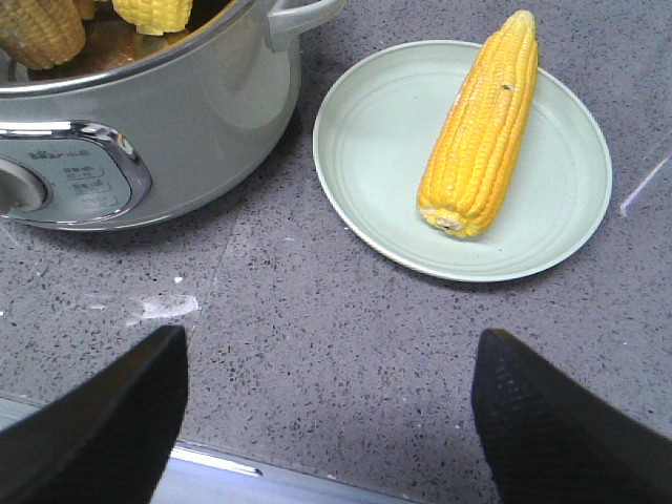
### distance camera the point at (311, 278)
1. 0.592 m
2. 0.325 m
2

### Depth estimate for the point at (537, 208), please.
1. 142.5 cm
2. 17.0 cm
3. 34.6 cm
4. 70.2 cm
3

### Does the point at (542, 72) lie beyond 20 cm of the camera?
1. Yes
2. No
1

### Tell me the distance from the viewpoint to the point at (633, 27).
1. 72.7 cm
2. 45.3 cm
2

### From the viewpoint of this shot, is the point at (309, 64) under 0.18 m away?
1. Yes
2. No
2

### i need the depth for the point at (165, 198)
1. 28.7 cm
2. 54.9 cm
1

